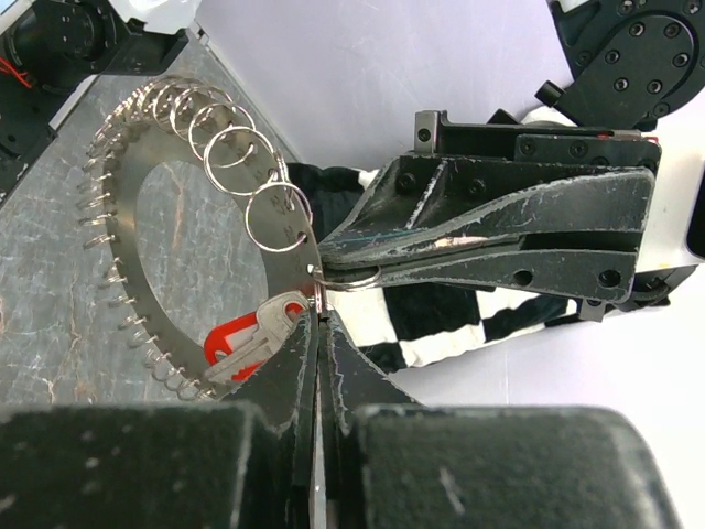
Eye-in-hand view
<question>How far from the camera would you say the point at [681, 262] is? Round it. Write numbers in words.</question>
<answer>Twenty centimetres.</answer>
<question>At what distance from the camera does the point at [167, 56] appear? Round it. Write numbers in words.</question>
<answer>Forty centimetres.</answer>
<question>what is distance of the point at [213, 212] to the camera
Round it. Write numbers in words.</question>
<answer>Sixty-one centimetres.</answer>
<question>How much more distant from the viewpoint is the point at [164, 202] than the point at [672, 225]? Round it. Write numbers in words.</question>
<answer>Thirty-four centimetres.</answer>
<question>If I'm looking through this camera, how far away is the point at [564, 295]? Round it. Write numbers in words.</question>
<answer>Nineteen centimetres.</answer>
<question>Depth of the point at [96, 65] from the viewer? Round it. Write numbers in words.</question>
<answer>Thirty-seven centimetres.</answer>
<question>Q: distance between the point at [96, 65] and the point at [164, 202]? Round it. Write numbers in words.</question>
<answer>Nineteen centimetres.</answer>
